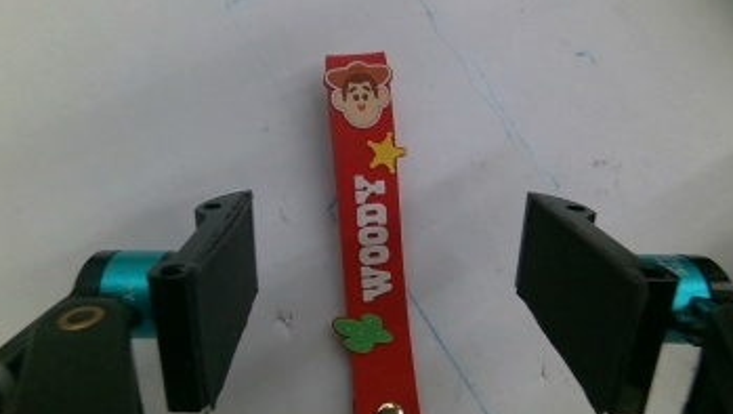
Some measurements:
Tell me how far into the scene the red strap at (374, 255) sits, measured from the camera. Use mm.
121 millimetres
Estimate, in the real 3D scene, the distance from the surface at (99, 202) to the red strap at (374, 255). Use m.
0.075 metres
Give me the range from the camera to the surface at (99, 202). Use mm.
119 millimetres
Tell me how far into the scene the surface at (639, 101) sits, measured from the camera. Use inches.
5.8 inches
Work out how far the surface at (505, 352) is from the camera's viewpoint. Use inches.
5.1 inches
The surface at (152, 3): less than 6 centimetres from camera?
no
